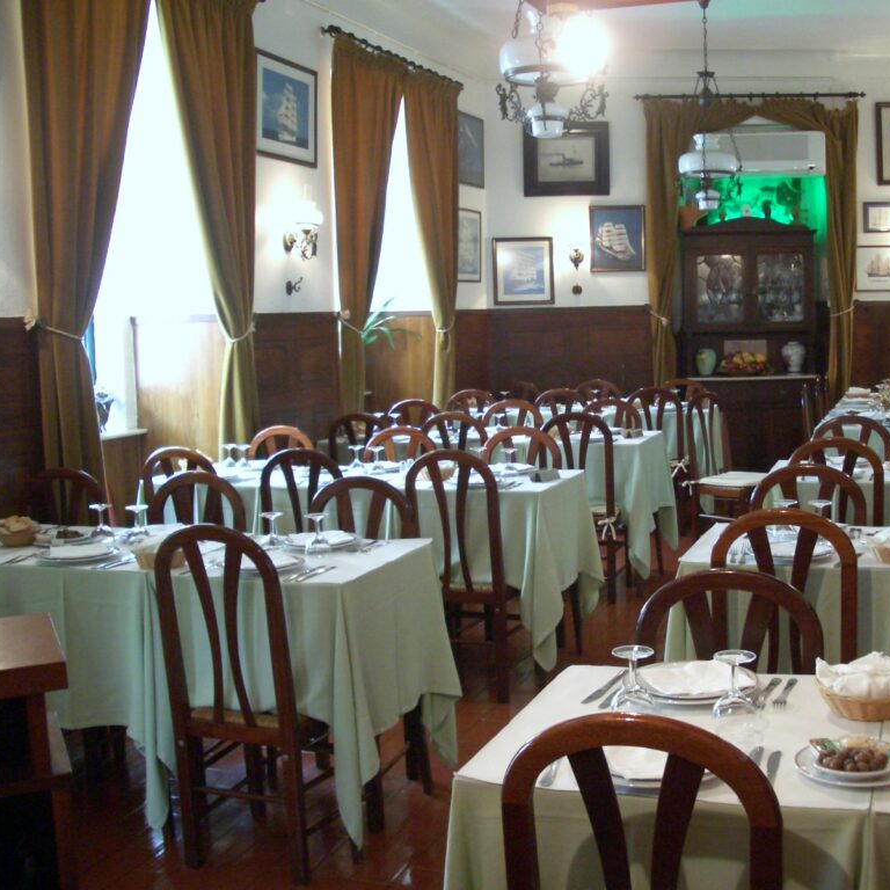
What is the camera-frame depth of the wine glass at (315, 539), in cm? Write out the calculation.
Opposite edges: (320, 512), (316, 560)
True size across the line of sight ≈ 15.1 cm
Apparent size = √((320 − 316)² + (560 − 512)²) = 48 px
Focal length ≈ 1200 px
Distance from the camera = focal length × true size / apparent size = 1200 × 15.1 / 48 = 377.5 cm
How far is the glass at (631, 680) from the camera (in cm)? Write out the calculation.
Opposite edges: (632, 643), (632, 707)
True size across the line of sight ≈ 11.7 cm
Apparent size = 707 − 643 = 64 px
Distance from the camera = focal length × true size / apparent size = 1200 × 11.7 / 64 = 219.4 cm
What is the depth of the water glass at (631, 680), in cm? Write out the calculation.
Opposite edges: (632, 644), (632, 706)
True size across the line of sight ≈ 11.4 cm
Apparent size = 706 − 644 = 62 px
Distance from the camera = focal length × true size / apparent size = 1200 × 11.4 / 62 = 220.6 cm
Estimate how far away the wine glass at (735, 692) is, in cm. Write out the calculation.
Opposite edges: (732, 649), (733, 714)
True size across the line of sight ≈ 11.9 cm
Apparent size = √((733 − 732)² + (714 − 649)²) = 65 px
Distance from the camera = focal length × true size / apparent size = 1200 × 11.9 / 65 = 219.7 cm
